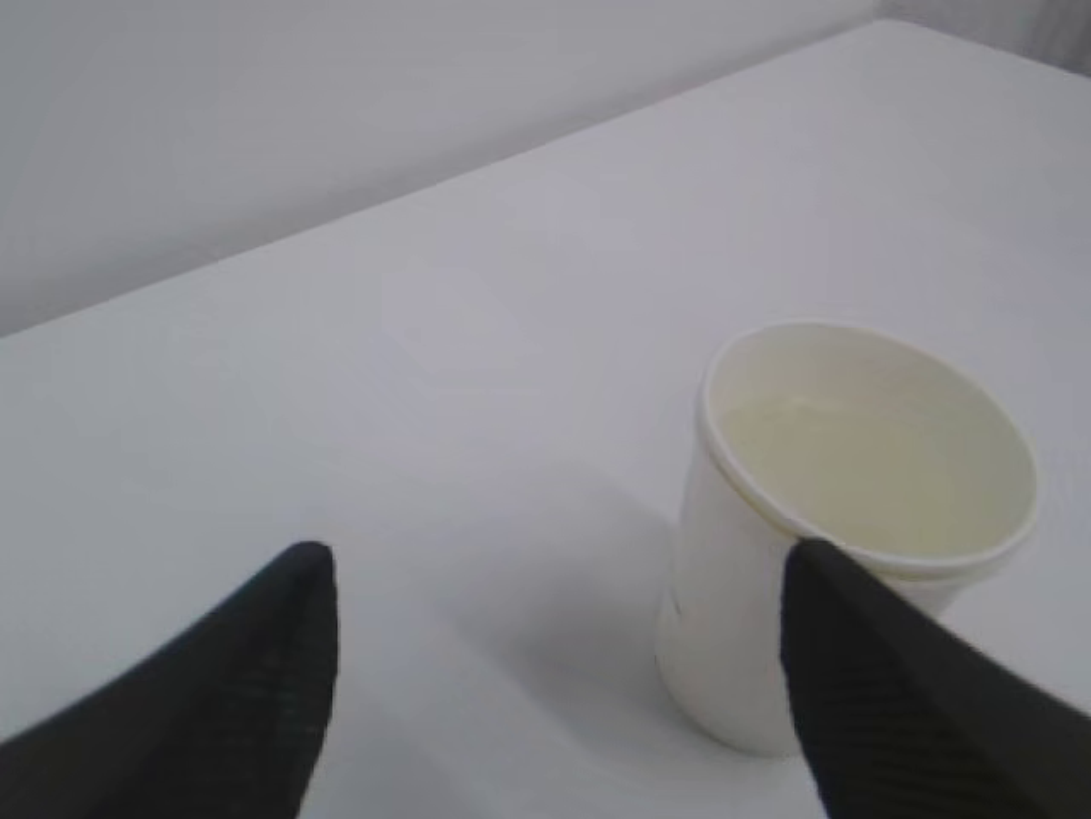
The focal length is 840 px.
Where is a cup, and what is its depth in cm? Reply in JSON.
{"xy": [718, 640], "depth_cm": 19.0}
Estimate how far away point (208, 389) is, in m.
0.288
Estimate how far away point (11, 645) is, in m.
0.205
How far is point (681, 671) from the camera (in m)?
0.209
